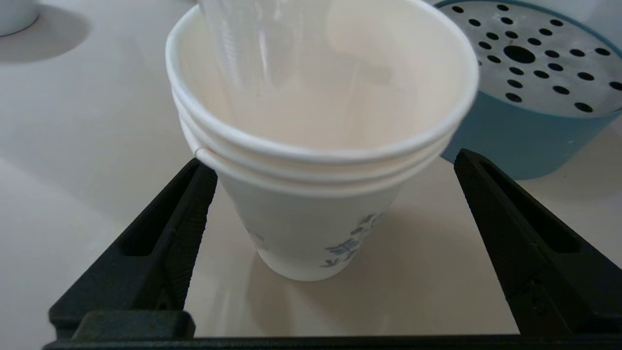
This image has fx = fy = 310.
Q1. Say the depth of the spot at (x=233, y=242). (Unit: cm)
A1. about 16.2 cm

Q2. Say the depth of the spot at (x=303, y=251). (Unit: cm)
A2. about 11.3 cm

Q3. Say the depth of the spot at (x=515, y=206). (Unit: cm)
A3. about 9.4 cm

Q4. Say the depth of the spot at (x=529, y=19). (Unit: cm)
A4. about 21.9 cm

